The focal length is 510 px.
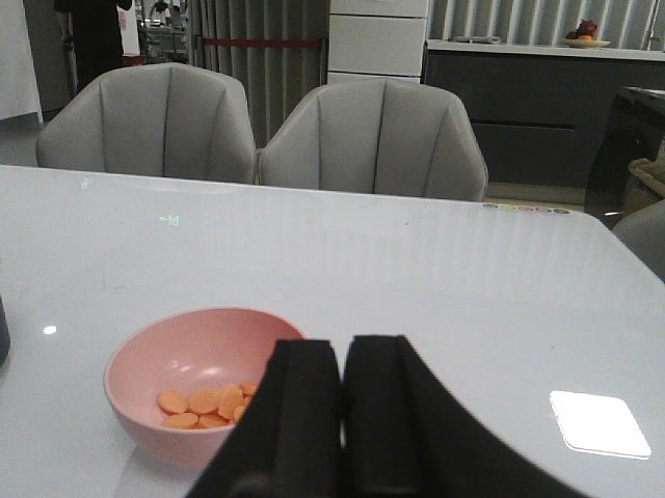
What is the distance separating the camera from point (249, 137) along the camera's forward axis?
1.09 metres

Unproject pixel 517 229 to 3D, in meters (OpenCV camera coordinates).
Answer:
(0.275, -0.011, 0.750)

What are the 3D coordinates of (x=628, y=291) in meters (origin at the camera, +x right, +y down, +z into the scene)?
(0.338, 0.061, 0.585)

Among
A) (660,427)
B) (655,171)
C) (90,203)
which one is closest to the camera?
(660,427)

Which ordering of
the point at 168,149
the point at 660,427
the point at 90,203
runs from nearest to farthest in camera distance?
1. the point at 660,427
2. the point at 90,203
3. the point at 168,149

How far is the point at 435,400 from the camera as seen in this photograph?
0.09 meters

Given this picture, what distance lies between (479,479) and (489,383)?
0.38 m

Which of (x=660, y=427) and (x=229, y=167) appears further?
(x=229, y=167)

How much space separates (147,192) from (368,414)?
32.31 inches

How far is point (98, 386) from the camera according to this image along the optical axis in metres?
0.40

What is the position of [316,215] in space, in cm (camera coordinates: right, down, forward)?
(-2.0, -3.3, 77.5)

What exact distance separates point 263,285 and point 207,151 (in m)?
0.68

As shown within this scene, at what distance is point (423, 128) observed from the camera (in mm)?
1090

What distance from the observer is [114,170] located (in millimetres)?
1186

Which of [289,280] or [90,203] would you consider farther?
[90,203]

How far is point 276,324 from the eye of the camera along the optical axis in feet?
1.30

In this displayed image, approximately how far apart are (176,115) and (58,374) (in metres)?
0.88

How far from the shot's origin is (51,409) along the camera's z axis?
37.6 centimetres

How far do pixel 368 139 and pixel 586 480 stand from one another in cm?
89.5

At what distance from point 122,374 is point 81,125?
3.118ft

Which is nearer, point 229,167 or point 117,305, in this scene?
point 117,305

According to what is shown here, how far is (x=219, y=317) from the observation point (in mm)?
407

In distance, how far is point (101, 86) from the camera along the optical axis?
116.2 cm
